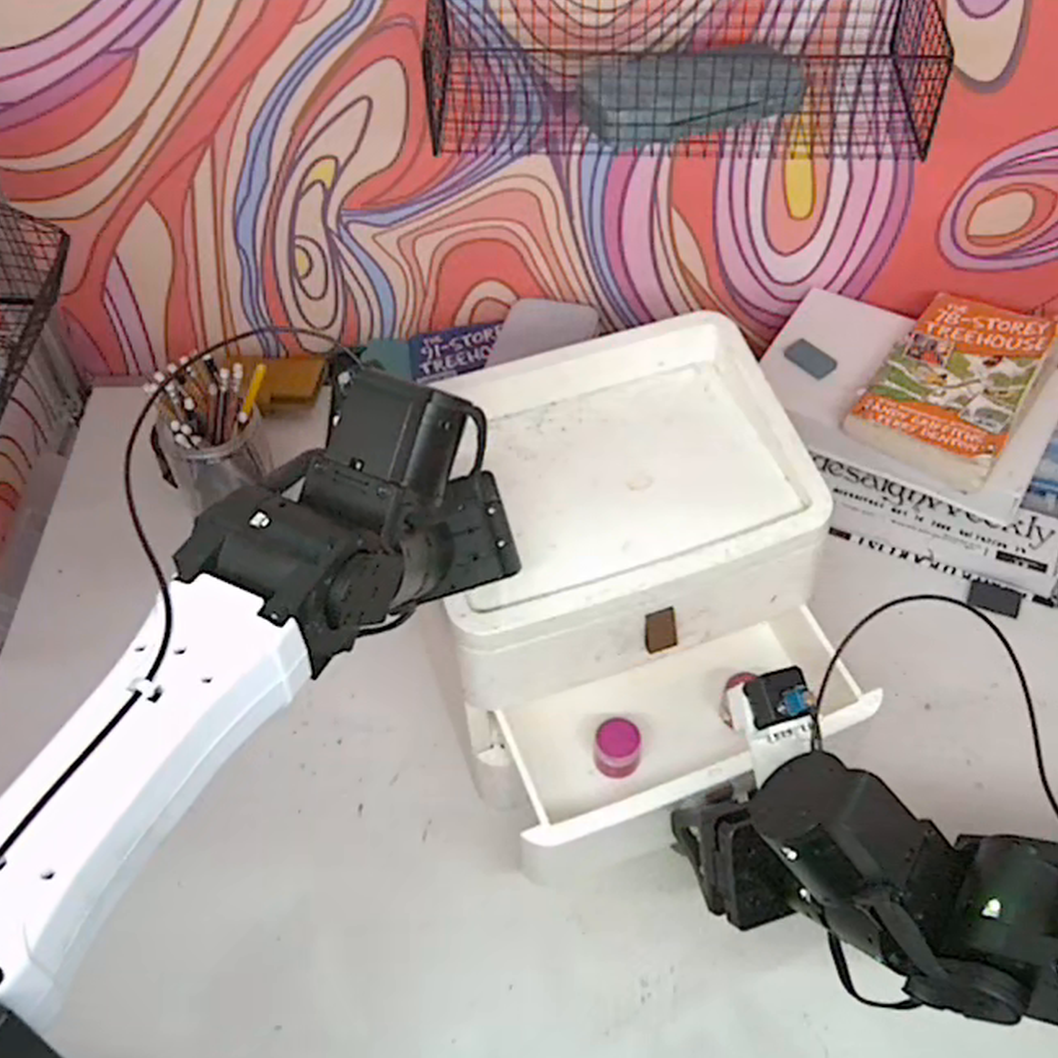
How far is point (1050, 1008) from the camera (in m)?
0.562
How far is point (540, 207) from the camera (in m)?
1.121
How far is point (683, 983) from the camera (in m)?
0.851
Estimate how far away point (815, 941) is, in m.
0.876
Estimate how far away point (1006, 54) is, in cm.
100.2
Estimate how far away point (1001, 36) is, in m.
0.985
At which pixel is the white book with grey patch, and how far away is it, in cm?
(820, 357), 111.7 cm
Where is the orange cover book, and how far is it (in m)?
(956, 385), 1.050 m
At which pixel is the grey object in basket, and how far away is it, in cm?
(709, 82), 101.9 cm
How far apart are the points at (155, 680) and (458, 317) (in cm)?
77.1
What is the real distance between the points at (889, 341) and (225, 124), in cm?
63.2
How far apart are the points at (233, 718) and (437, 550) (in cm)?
19.7
